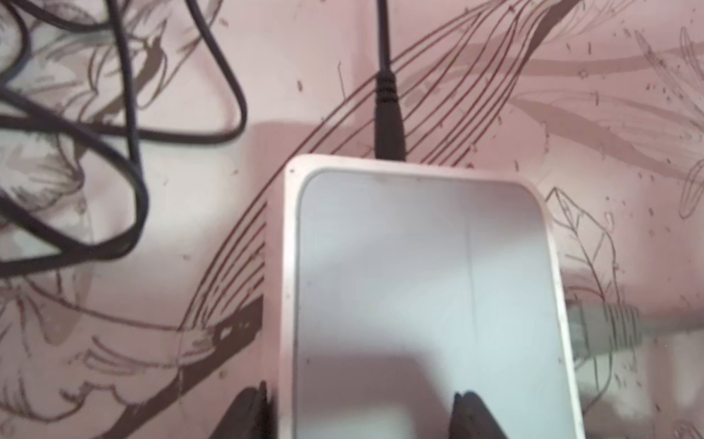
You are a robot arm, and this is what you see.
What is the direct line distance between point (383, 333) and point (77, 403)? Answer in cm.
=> Roughly 6.2 cm.
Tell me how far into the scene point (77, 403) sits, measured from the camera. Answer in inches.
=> Roughly 4.0 in.
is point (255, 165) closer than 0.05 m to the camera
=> No.
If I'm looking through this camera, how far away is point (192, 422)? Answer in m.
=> Roughly 0.107 m.
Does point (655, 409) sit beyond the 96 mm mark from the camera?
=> Yes.
